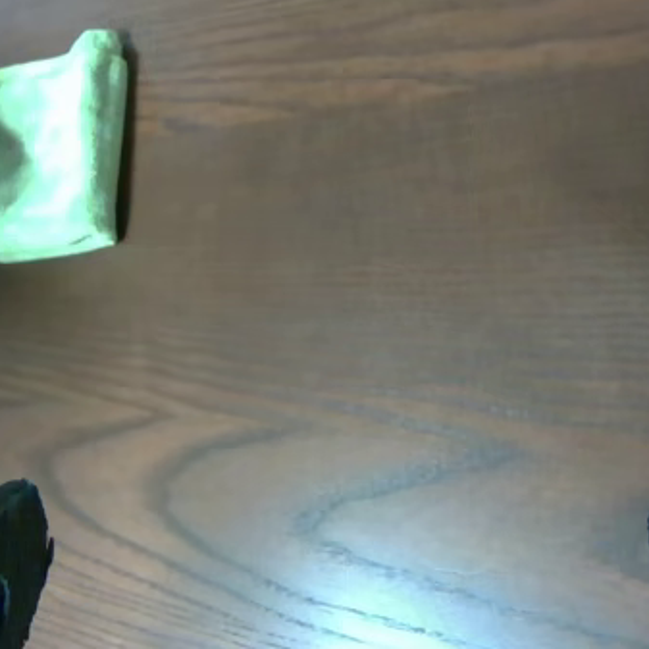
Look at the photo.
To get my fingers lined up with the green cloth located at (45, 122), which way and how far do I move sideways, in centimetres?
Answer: left by 21.1 centimetres
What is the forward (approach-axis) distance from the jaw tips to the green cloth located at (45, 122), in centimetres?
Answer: 38.3 centimetres
